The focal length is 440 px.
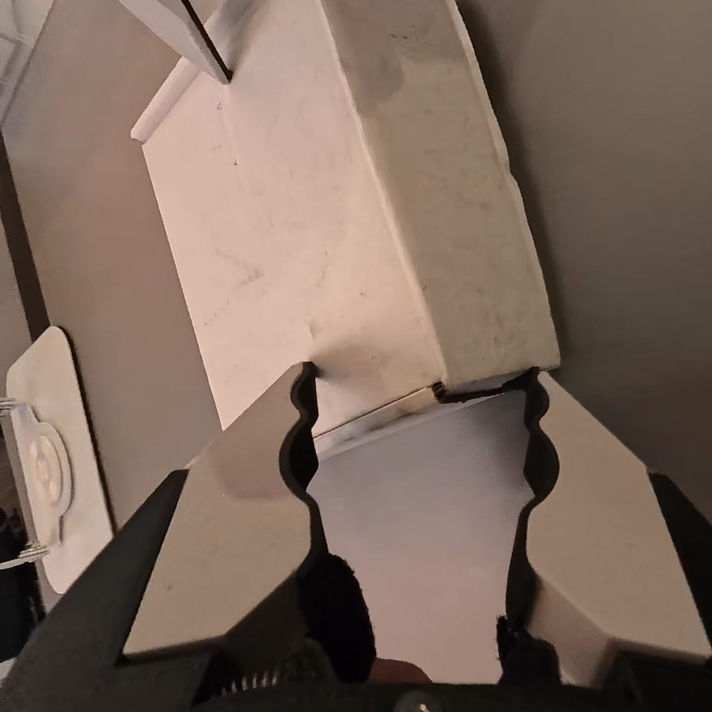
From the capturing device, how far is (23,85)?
0.449m

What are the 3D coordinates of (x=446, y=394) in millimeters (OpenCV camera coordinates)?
(27, 12, 122)

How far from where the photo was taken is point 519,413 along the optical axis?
156mm

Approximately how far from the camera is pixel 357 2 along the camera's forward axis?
0.155 meters

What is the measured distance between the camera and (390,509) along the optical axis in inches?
7.66

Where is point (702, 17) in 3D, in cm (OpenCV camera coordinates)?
(10.0, -9.5, 12.6)

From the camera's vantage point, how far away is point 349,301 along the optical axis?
0.471 feet

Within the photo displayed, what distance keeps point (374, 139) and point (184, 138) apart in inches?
3.72

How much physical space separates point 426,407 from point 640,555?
0.228 ft

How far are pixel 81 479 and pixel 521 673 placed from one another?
0.436m

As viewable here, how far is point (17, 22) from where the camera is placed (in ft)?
1.384

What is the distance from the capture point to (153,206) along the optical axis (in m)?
0.320

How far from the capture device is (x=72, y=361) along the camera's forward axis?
0.404m

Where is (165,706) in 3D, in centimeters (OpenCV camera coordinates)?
(-2.3, 4.3, 5.2)

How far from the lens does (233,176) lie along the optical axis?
0.180m

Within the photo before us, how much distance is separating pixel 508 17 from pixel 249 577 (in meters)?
0.192

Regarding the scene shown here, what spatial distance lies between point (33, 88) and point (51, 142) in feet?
0.173

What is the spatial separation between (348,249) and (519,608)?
0.111m
